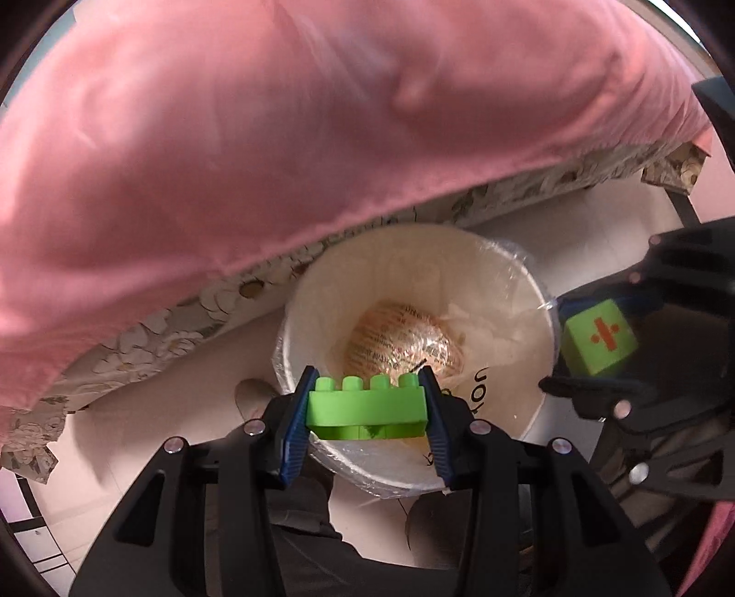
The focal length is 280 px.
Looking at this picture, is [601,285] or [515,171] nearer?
[601,285]

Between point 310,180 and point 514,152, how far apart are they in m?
0.12

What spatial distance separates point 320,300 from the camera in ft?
0.88

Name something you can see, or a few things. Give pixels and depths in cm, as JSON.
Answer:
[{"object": "orange division sign", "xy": [600, 342], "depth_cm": 9.1}, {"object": "pink bed cover", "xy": [299, 115], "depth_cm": 7.9}]

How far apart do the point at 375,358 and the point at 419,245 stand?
0.27 metres

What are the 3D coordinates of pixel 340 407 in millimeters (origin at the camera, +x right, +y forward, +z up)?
(-11, 93, -35)

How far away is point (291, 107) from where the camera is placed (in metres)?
0.07

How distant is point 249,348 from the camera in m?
0.51

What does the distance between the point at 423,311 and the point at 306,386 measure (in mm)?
403

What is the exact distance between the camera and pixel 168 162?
0.07 m

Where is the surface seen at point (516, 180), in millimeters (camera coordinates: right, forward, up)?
(128, 207, 110)

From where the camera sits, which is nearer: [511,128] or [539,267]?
[511,128]

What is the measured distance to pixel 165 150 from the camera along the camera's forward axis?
0.06 meters

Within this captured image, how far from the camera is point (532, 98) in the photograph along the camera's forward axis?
98 millimetres

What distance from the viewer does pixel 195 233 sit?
10.0 centimetres

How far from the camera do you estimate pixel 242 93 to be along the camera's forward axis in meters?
0.06

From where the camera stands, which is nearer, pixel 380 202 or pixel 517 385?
pixel 380 202

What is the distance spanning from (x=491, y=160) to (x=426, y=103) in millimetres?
64
